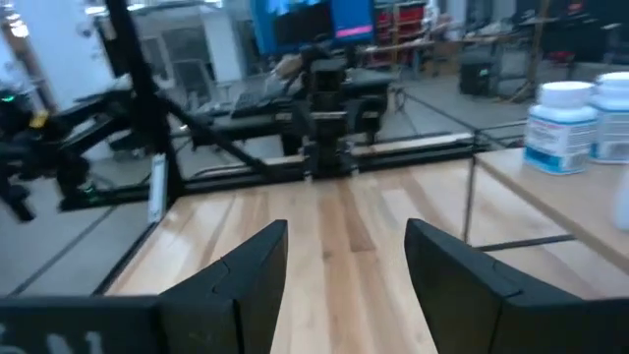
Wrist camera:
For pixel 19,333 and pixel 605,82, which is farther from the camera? pixel 605,82
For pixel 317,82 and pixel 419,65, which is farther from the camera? pixel 419,65
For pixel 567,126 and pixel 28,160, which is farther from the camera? pixel 28,160
